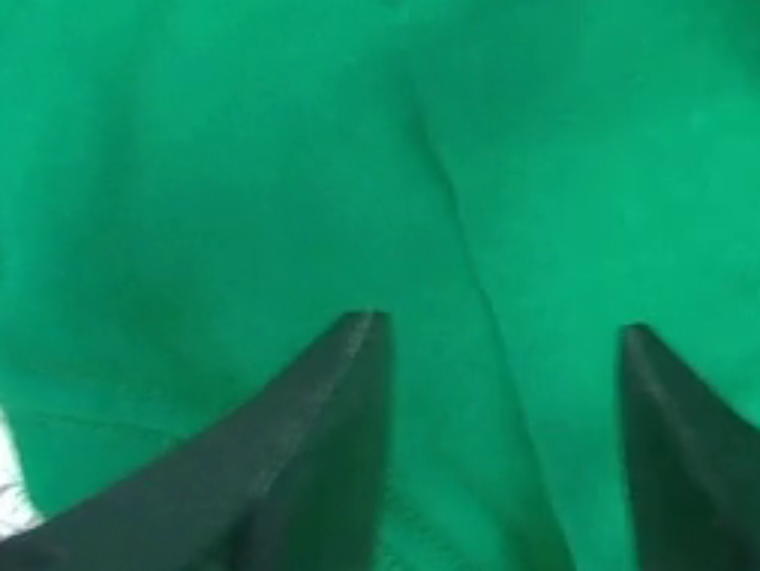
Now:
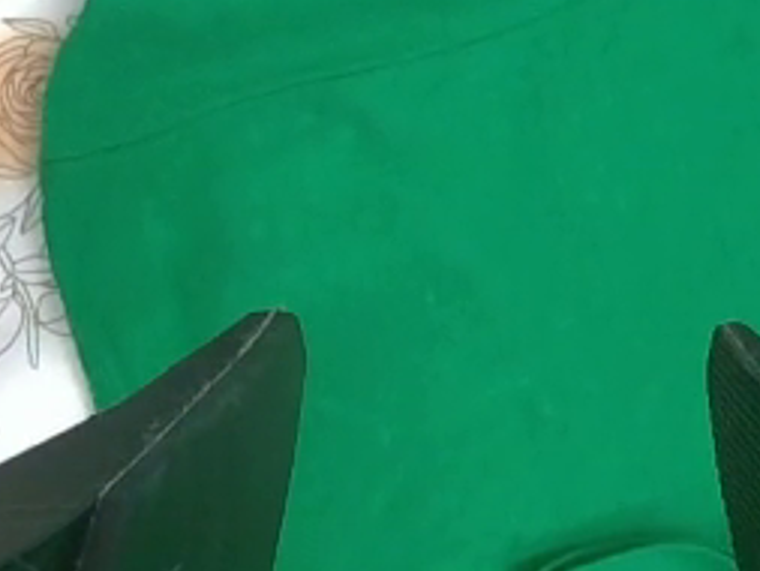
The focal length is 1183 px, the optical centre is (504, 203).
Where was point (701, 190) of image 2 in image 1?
out of view
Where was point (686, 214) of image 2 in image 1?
out of view
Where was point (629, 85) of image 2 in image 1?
out of view
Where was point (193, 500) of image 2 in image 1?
on the gripper
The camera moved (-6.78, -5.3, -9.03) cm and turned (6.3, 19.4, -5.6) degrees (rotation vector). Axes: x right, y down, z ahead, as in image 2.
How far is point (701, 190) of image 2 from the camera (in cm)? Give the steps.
Match in image 1: out of view, so can't triangulate
Estimated depth ≈ 27.6 cm
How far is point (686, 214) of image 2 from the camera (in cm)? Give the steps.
Match in image 1: out of view, so can't triangulate
Estimated depth ≈ 27.5 cm
